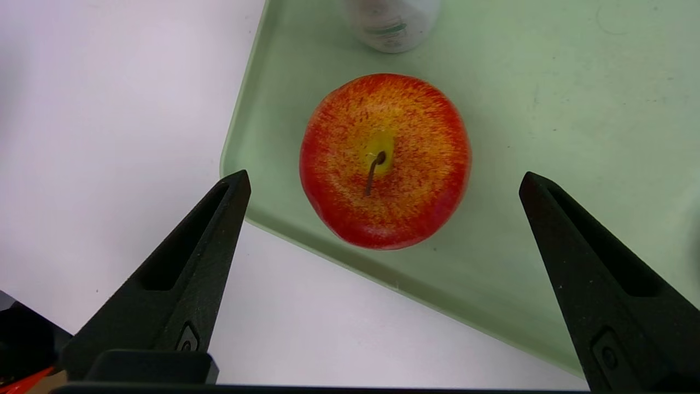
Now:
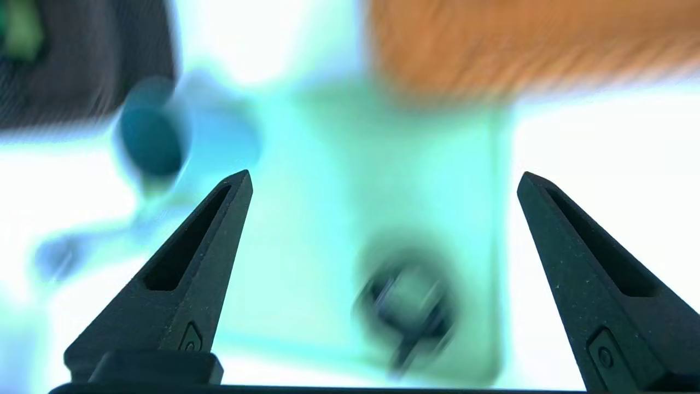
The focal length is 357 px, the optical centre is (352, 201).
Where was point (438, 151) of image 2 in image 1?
out of view
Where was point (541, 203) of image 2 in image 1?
on the gripper
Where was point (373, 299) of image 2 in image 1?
out of view
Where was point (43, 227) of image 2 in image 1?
out of view
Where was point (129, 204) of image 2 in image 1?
out of view
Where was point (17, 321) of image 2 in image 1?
out of view
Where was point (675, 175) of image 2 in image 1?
out of view
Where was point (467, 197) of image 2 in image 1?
out of view
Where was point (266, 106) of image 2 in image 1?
out of view
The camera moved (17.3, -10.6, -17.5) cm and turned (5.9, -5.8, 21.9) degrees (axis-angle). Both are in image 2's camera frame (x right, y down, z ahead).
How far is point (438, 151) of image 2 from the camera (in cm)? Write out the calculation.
In image 1: out of view, so can't triangulate
Estimated depth ≈ 29.8 cm
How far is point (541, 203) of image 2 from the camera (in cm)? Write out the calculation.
In image 1: it moves with the camera, so can't triangulate
Estimated depth ≈ 11.3 cm
